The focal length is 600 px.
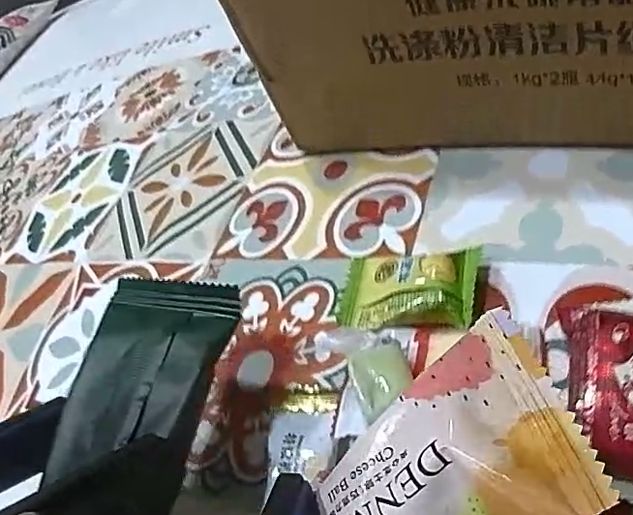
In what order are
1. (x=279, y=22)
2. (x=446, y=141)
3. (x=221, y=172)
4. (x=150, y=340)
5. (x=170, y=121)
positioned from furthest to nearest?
(x=170, y=121), (x=221, y=172), (x=446, y=141), (x=279, y=22), (x=150, y=340)

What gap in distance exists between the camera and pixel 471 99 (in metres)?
0.213

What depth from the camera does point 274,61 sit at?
22.9 cm

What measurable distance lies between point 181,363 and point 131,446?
30mm

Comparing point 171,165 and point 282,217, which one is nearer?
point 282,217

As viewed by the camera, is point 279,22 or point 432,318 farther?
point 279,22

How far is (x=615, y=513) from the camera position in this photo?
12.9 cm

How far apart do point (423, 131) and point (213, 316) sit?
0.399ft

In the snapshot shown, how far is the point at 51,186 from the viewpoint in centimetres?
37.7

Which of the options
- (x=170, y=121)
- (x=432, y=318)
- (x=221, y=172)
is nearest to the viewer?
(x=432, y=318)

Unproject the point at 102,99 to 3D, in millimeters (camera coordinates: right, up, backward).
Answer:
(-171, 126, -440)

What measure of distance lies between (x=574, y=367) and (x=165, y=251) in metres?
0.190

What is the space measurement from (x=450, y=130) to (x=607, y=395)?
0.130 meters

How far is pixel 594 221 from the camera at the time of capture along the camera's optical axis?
19.0 centimetres

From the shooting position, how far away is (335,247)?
0.753ft

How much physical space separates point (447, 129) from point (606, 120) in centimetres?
6.3

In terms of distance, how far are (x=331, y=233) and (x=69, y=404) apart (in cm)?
12.0

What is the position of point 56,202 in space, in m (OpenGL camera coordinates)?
(-0.167, 0.038, -0.357)

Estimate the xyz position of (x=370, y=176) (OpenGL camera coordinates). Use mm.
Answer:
(22, 34, -247)

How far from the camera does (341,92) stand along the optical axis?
0.761 ft

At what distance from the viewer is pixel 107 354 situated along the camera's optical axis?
163 millimetres

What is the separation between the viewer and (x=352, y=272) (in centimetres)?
20.6

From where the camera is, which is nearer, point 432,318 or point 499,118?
point 432,318
